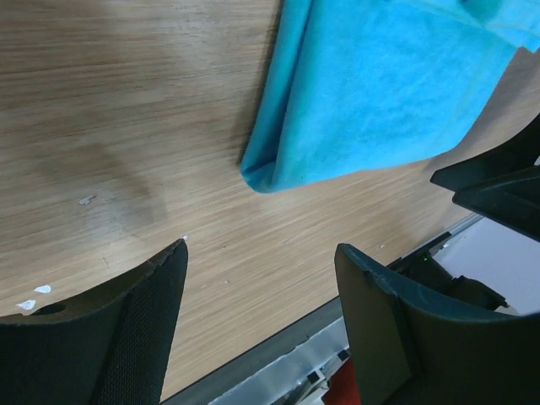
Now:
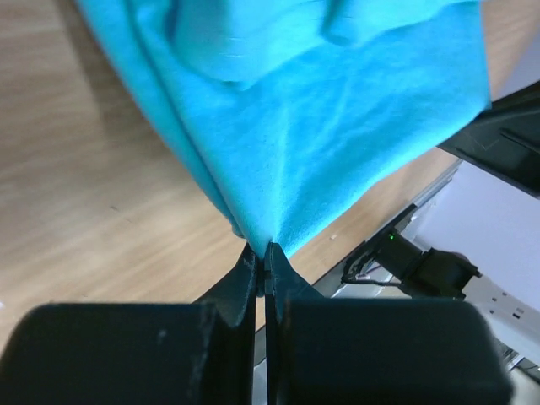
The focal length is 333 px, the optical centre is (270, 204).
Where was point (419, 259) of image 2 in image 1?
[449, 283]
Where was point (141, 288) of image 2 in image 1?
[251, 252]
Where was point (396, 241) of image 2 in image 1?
[428, 264]
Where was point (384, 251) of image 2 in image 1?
[415, 272]
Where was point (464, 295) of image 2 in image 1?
hidden
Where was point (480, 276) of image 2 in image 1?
[507, 306]
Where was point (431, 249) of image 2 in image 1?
[461, 276]
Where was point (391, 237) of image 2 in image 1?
[425, 259]
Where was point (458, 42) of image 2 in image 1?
out of view
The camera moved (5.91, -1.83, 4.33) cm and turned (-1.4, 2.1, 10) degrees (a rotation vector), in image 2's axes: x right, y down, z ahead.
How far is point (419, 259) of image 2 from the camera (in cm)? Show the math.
Match in image 1: (449, 283)
Lens distortion: small
With the camera's turn undone = (449, 283) rotated by (1.4, -2.1, -10) degrees = (443, 243)
Disparity in x = 443 - 419 = 24 px
Pixels from centre = 443 - 270 = 173 px
Depth = (focal length * move right - pixels from centre * move ahead) / disparity = (333 * 5.91 - 173 * 4.33) / 24 = (1968.03 - 749.09) / 24 = 1218.94 / 24 = 50.8 cm
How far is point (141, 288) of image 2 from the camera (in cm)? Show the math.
Match in image 1: (251, 252)
Lens distortion: small
With the camera's turn undone = (251, 252) rotated by (1.4, -2.1, -10) degrees = (247, 247)
Disparity in x = 247 - 141 = 106 px
Pixels from centre = 247 - 270 = -23 px
Depth = (focal length * move right - pixels from centre * move ahead) / disparity = (333 * 5.91 - (-23) * 4.33) / 106 = (1968.03 - (-99.59)) / 106 = 2067.62 / 106 = 19.5 cm
